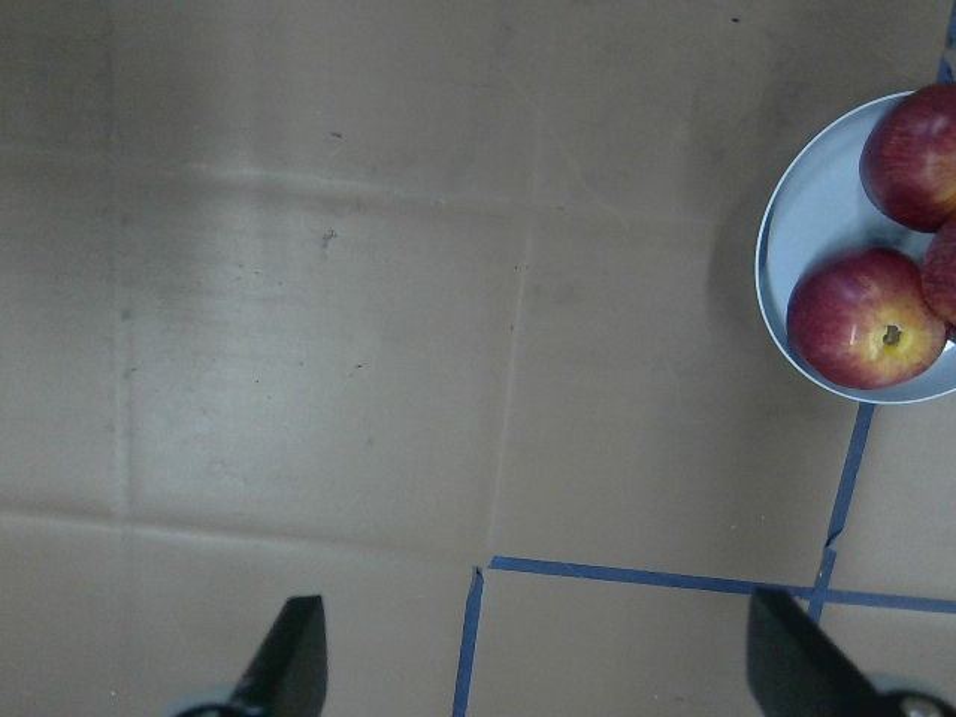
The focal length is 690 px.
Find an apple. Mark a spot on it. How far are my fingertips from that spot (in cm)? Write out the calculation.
Where the fingertips would meet: pixel (533, 613), depth: about 16.0 cm
Apple: pixel (861, 324), depth: about 36.4 cm
Forward = object depth - fingertip depth = 36.4 - 16.0 = 20.4 cm
Right of the fingertips: about 18.7 cm
Down from the fingertips: about -7.5 cm
Total distance = sqrt(forward^2 + right^2 + down^2) = sqrt(20.4^2 + 18.7^2 + (-7.5)^2) = 28.7 cm
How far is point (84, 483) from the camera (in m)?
0.463
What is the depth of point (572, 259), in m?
0.425
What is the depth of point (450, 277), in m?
0.429
